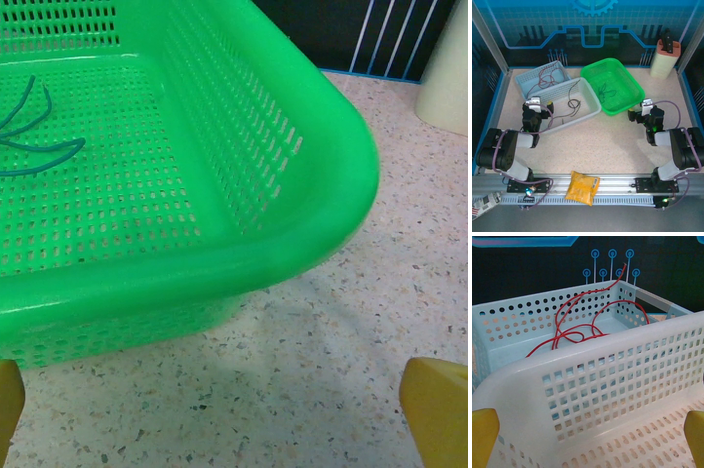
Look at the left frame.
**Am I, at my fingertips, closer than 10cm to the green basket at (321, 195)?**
yep

